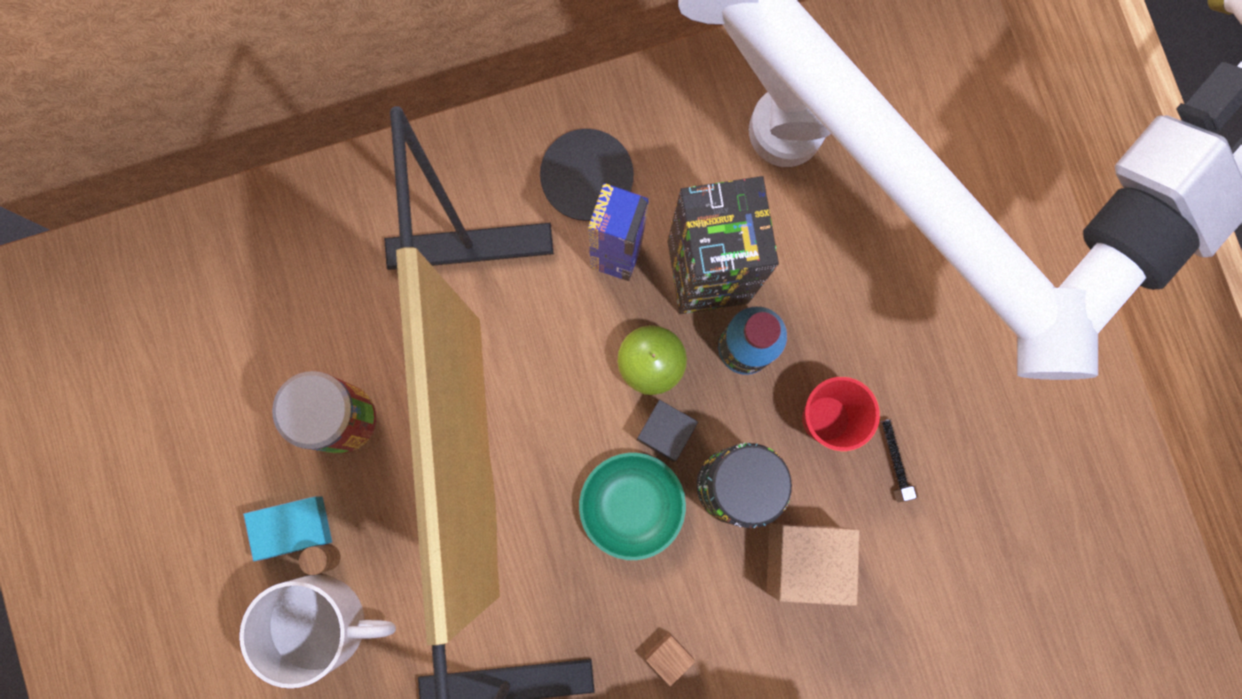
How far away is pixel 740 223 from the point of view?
935 millimetres

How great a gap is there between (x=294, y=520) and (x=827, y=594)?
1.584ft

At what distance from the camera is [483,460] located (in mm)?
953

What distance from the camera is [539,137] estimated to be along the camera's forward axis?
1148mm

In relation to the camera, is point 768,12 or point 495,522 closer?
point 768,12

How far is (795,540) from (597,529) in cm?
18.8

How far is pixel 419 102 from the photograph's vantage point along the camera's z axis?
1.471 metres

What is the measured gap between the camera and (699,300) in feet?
3.467

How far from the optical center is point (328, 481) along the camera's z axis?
110.5 cm

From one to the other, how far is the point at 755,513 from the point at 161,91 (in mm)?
754

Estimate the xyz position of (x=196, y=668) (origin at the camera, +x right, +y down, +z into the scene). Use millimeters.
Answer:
(-391, 294, 1082)

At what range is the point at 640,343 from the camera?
1068 millimetres

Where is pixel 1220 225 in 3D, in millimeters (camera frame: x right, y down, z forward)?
(433, -89, 848)

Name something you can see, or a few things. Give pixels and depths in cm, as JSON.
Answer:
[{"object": "jar", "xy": [744, 485], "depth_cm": 96.8}, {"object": "coaster", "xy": [584, 171], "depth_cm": 114.0}]

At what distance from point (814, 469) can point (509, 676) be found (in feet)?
1.124

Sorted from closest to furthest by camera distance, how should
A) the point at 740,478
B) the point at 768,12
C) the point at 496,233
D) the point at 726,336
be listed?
1. the point at 768,12
2. the point at 740,478
3. the point at 726,336
4. the point at 496,233

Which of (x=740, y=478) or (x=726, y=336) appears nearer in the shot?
(x=740, y=478)

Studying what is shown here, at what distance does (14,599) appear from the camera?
1087 mm
